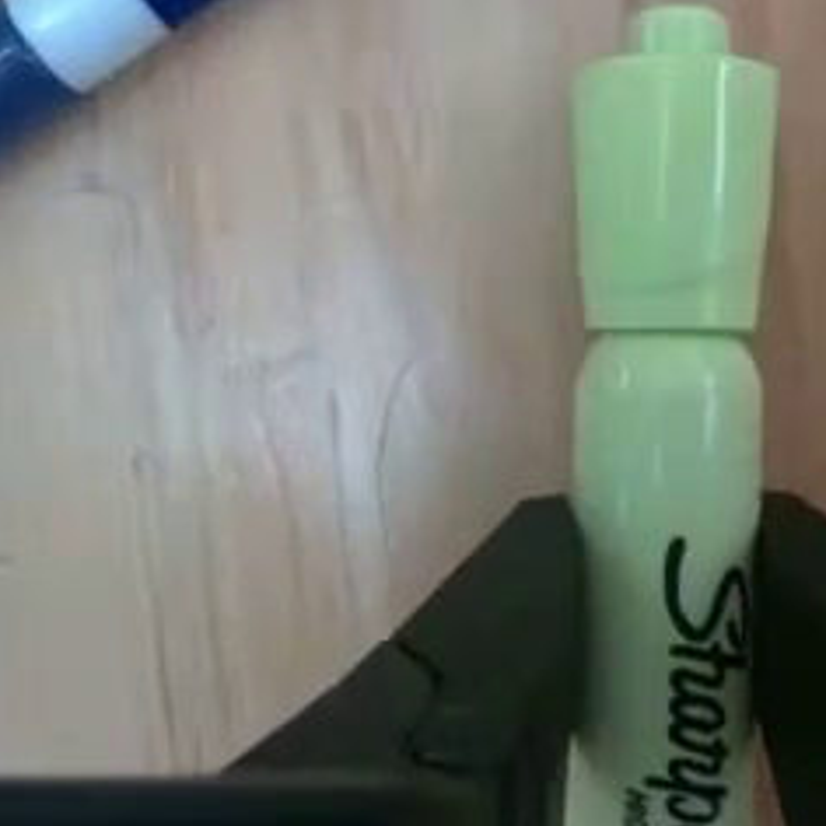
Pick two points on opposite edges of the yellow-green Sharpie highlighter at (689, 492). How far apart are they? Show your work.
Real size ≈ 1.5 cm
Endpoints: (576, 490), (758, 494)
Size in the image = √((758 − 576)² + (494 − 490)²) = 182 px
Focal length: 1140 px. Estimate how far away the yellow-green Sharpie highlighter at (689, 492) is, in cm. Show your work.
Depth = focal length × real size ÷ size in the image = 1140 × 1.5 ÷ 182 = 9.4 cm
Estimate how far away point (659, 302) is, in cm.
9.4
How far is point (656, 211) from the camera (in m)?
0.094
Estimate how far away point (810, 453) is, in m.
0.110
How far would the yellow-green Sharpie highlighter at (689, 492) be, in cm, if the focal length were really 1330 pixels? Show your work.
Depth = focal length × real size ÷ size in the image = 1330 × 1.5 ÷ 182 = 11.0 cm
